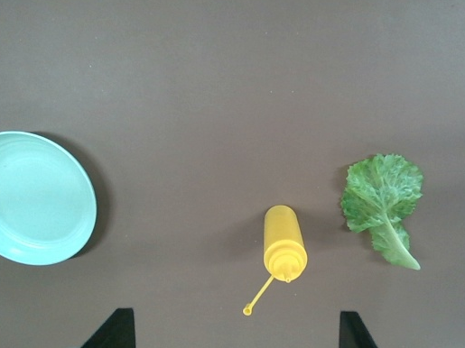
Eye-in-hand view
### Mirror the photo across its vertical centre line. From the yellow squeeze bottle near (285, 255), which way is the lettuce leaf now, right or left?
left

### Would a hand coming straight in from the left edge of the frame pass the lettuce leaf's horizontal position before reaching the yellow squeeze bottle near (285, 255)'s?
no

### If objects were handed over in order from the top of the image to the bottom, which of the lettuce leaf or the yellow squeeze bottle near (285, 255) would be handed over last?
the yellow squeeze bottle

